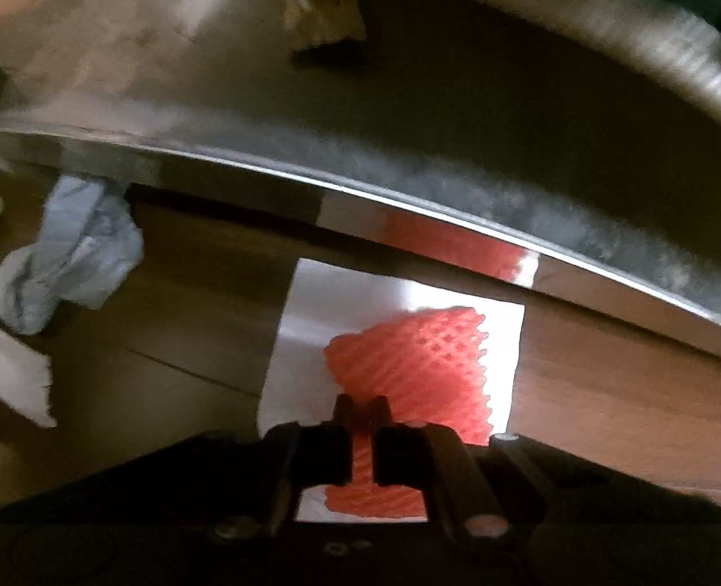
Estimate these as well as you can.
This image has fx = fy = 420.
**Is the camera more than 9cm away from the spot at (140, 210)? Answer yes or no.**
Yes

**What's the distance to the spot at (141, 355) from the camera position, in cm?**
20.4cm

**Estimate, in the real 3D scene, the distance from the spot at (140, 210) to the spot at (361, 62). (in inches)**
6.6in

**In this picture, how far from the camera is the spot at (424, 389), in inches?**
6.8in

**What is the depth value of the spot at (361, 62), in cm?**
11.7cm

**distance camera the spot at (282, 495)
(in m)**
0.067m

